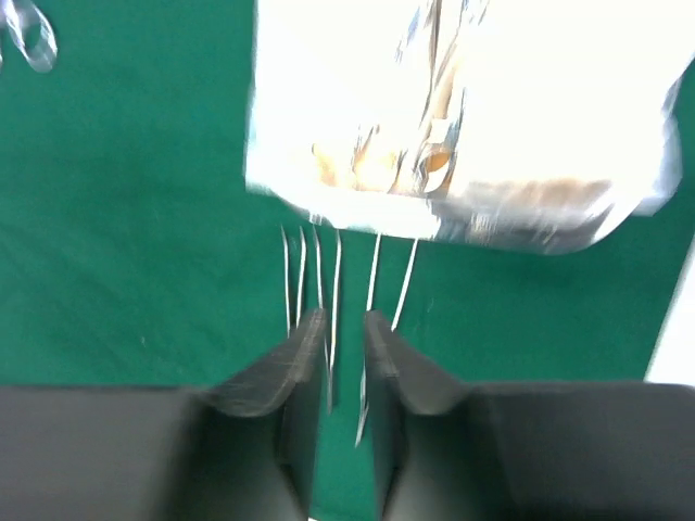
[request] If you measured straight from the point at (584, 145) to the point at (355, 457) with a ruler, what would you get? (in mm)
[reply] 219 mm
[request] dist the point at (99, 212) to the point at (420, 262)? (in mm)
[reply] 211 mm
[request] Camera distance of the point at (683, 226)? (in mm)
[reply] 196 mm
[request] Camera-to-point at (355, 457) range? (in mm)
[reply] 271 mm
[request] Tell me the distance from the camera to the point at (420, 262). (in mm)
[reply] 231 mm
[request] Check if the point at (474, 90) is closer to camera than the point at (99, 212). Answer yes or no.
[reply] yes
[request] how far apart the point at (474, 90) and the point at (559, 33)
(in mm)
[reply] 39 mm
